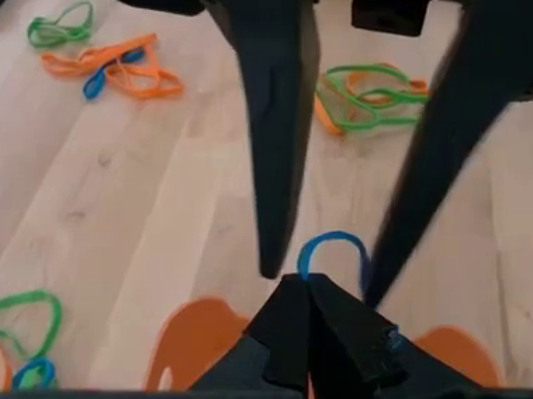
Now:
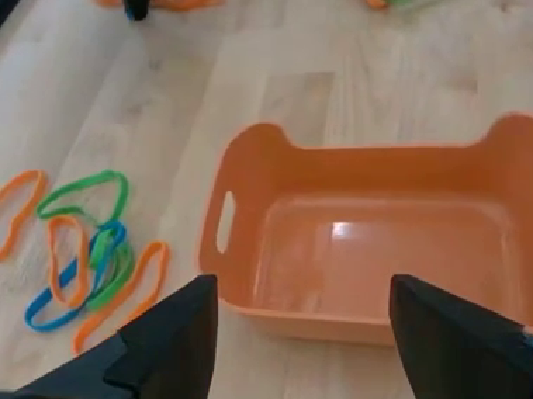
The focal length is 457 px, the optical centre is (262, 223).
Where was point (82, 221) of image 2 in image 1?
[6, 350]
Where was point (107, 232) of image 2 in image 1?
[35, 370]
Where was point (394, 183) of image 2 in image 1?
hidden
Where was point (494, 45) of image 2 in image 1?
hidden
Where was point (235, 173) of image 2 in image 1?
[174, 349]
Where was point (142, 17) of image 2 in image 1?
[95, 99]
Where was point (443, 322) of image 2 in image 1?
on the gripper
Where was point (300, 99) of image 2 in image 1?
[249, 229]
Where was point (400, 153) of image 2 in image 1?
hidden
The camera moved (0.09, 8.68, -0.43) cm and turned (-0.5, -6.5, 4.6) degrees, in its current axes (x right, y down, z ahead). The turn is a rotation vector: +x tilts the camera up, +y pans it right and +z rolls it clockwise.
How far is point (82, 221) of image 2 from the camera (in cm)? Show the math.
Same point in image 1: (6, 350)
Lens distortion: small
Corrected for the turn = (6, 350) rotated by (0.5, 6.5, -4.6) degrees = (81, 356)
Parallax in y = 356 − 221 = 135 px
Pixels from centre = 356 − 223 = 133 px
Depth = (focal length × move down − pixels from centre × move ahead) ÷ parallax = (457 × 8.68 − 133 × (-0.43)) ÷ 135 = (3966.76 − (-57.19)) ÷ 135 = 4023.95 ÷ 135 = 29.8 cm
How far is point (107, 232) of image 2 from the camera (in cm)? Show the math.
Same point in image 1: (35, 370)
Lens distortion: small
Corrected for the turn = (35, 370) rotated by (0.5, 6.5, -4.6) degrees = (108, 374)
Parallax in y = 374 − 232 = 142 px
Pixels from centre = 374 − 223 = 151 px
Depth = (focal length × move down − pixels from centre × move ahead) ÷ parallax = (457 × 8.68 − 151 × (-0.43)) ÷ 142 = (3966.76 − (-64.93)) ÷ 142 = 4031.69 ÷ 142 = 28.4 cm
